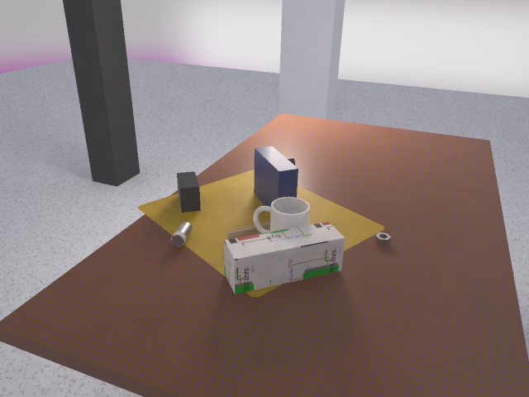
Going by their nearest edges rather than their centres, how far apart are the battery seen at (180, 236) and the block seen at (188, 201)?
8.5 centimeters
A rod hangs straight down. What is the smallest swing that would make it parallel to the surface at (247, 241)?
90 deg
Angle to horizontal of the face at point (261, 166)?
90 deg
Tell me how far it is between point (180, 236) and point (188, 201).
14.0 centimeters
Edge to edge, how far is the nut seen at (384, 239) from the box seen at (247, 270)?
11.4 centimeters
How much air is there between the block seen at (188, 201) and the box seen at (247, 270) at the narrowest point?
24.2 centimeters
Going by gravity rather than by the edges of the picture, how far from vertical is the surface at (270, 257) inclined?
0 deg
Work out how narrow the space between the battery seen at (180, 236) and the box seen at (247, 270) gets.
11.8 centimeters
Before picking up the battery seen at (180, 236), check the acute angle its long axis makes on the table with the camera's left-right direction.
80 deg
